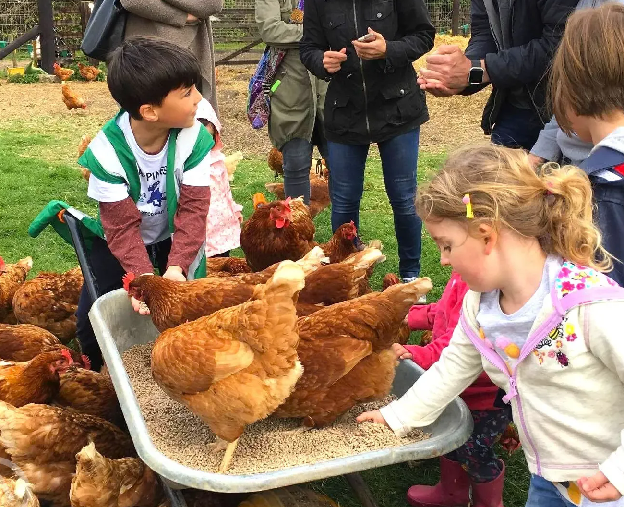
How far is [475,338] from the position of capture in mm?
1698

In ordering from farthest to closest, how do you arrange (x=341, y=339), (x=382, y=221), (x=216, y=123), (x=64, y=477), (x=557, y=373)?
(x=382, y=221)
(x=216, y=123)
(x=64, y=477)
(x=341, y=339)
(x=557, y=373)

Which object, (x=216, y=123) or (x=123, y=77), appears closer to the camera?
(x=123, y=77)

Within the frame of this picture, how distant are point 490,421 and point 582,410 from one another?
67 cm

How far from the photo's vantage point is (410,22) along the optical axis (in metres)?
3.45

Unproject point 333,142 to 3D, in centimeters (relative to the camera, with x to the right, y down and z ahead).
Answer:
(12, -63, 365)

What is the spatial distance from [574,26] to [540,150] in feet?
1.99

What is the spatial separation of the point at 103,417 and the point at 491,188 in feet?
6.44

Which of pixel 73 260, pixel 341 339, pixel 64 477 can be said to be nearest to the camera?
pixel 341 339

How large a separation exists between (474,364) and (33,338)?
2148 mm

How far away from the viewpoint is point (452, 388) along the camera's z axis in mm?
1798

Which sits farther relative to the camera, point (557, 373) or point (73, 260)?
point (73, 260)

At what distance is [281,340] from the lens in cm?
175

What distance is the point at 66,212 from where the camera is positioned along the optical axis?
276cm

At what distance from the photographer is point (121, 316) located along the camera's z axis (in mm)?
2517

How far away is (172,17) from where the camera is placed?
3647mm

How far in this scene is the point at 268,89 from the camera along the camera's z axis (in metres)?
4.27

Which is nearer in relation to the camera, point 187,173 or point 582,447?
point 582,447

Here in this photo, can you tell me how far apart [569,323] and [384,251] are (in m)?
3.46

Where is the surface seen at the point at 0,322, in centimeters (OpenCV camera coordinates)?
(-182, 40, 371)

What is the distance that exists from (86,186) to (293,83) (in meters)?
3.16

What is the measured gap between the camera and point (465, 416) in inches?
70.8

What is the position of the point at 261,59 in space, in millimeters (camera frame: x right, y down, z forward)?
(-349, -1344, 4463)
